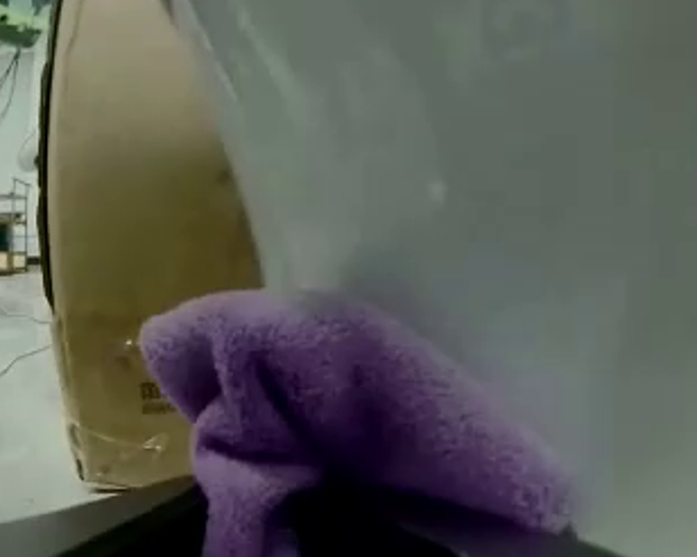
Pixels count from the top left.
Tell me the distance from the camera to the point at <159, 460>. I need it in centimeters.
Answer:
about 29.1 centimetres
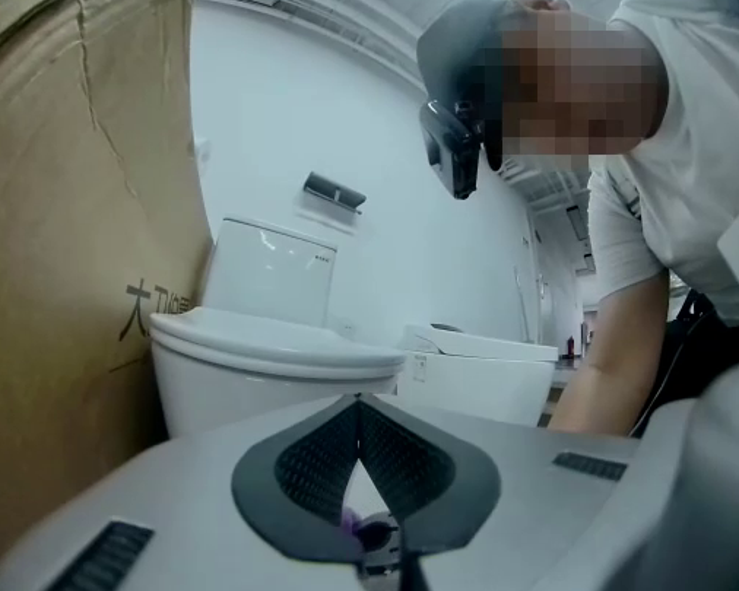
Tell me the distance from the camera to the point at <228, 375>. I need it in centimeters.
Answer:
about 14.6 centimetres
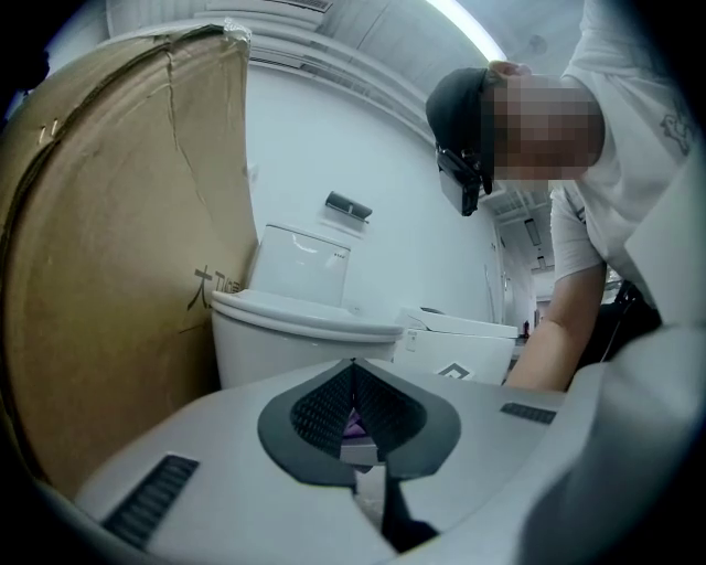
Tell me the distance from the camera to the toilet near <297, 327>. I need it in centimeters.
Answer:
about 14.8 centimetres
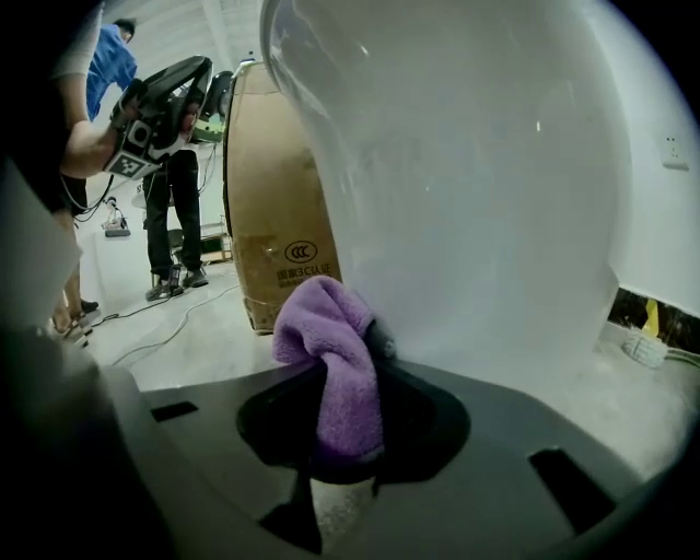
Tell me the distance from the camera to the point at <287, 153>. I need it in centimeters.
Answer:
about 26.3 centimetres
